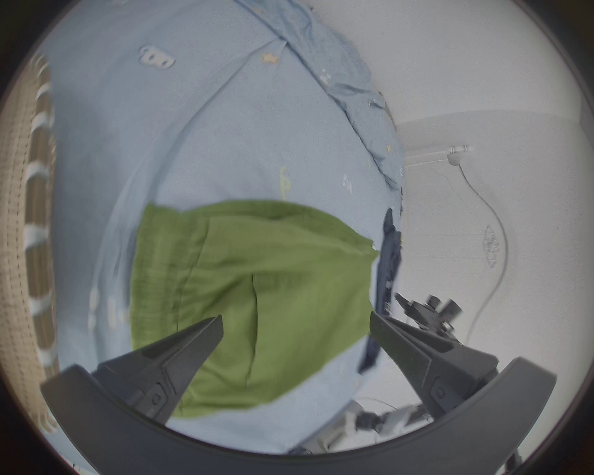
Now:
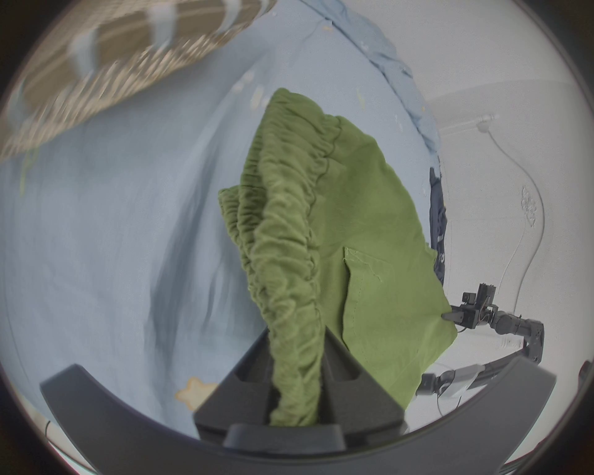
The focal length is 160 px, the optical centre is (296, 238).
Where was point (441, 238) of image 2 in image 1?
[390, 285]
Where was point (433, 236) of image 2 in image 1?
[378, 290]
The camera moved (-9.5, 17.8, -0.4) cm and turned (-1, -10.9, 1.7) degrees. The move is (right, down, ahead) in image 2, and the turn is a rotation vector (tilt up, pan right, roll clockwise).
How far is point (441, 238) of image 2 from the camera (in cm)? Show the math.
Same point in image 1: (390, 285)
Lens distortion: too large to triangulate
Depth ≈ 53.7 cm
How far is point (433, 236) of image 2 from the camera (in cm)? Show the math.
Same point in image 1: (378, 290)
Lens distortion: too large to triangulate
Depth ≈ 46.9 cm
